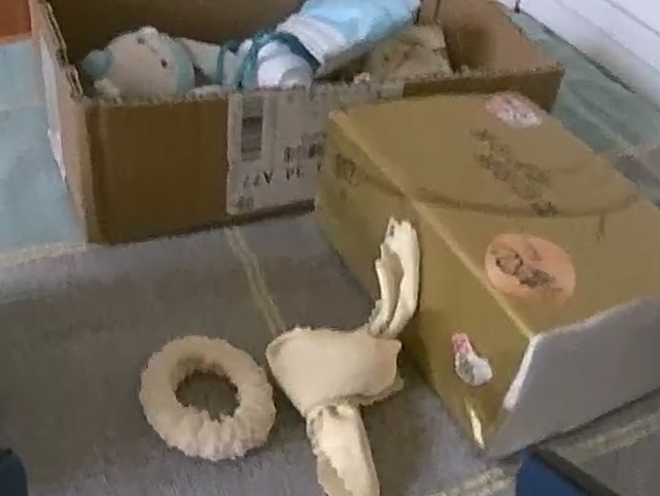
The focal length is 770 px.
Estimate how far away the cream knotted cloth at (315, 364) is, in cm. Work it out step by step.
True size ≈ 4.5 cm
Endpoints: (265, 356), (402, 380)
Size in pixels = √((402 − 265)² + (380 − 356)²) = 139 px
Depth = focal length × true size ÷ size in pixels = 770 × 4.5 ÷ 139 = 24.9 cm
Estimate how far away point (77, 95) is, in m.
0.262
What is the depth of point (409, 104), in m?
0.294
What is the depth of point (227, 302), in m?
0.291
